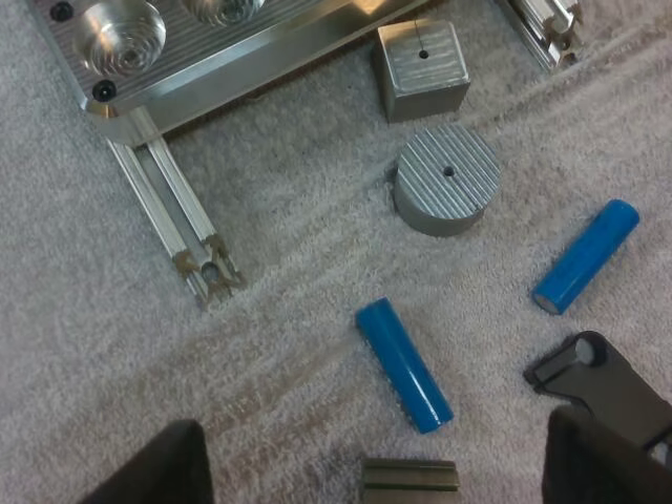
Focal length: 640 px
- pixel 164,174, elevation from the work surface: 2 centimeters
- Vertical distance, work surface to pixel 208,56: 6 centimeters
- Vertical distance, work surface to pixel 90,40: 6 centimeters
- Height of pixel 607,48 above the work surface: 0 centimeters
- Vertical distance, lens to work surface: 31 centimeters
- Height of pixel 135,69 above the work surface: 6 centimeters
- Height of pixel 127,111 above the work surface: 5 centimeters
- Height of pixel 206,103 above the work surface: 3 centimeters
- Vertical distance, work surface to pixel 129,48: 5 centimeters
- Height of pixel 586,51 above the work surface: 0 centimeters
